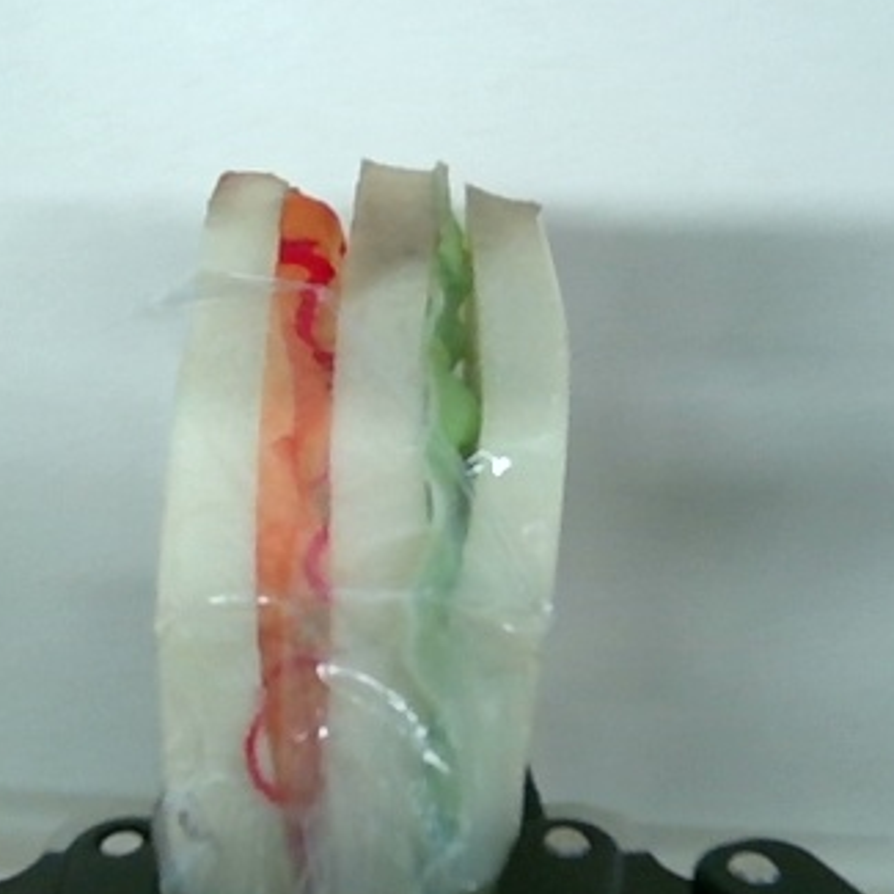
Please estimate the fingertips' distance from the sandwich located at (358, 645). Answer in m. Answer: Around 0.064 m, I'd say.
